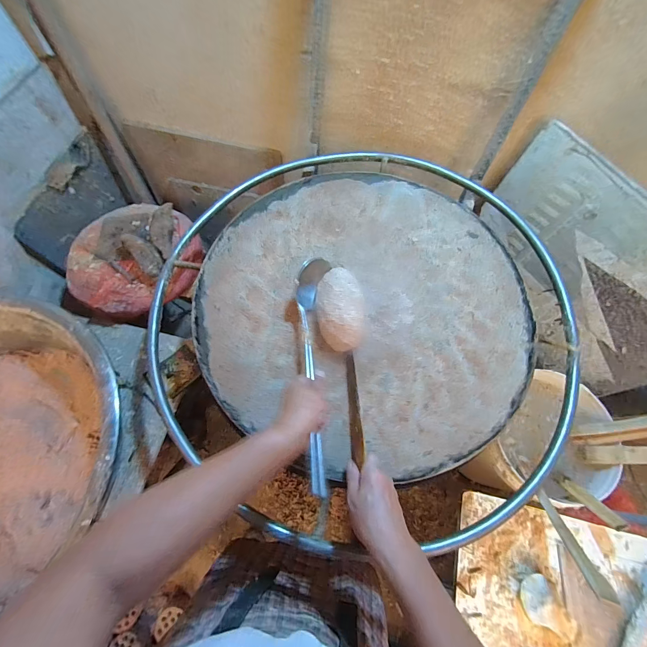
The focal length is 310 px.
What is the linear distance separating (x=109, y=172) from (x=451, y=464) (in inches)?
48.94

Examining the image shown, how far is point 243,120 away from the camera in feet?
2.926

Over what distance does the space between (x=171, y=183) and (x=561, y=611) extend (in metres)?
1.485

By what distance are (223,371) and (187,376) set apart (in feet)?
0.866

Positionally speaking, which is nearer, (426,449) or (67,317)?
(426,449)

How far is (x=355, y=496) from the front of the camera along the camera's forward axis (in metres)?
0.400

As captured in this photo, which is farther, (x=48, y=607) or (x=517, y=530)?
(x=517, y=530)

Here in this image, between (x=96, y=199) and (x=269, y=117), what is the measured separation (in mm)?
603

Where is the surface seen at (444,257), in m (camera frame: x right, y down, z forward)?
(0.246, -0.134, 0.624)

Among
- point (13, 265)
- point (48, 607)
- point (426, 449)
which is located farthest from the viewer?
point (13, 265)

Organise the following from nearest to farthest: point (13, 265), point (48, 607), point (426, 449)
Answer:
point (48, 607)
point (426, 449)
point (13, 265)

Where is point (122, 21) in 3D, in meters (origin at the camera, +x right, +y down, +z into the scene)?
(-0.482, -0.725, 0.736)

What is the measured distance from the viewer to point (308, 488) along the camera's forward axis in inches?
47.95

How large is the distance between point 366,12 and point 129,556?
93.2 cm

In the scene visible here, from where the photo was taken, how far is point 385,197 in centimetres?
68.5

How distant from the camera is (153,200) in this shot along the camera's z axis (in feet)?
3.732

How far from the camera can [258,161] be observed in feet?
3.186

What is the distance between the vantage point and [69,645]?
8.39 inches

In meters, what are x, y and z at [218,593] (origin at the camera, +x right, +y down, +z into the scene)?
(-0.170, 0.438, 0.498)

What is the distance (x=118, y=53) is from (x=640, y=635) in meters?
1.651

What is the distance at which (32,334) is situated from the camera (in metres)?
0.670

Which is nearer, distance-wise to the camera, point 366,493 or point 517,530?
point 366,493

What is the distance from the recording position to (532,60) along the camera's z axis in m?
0.605
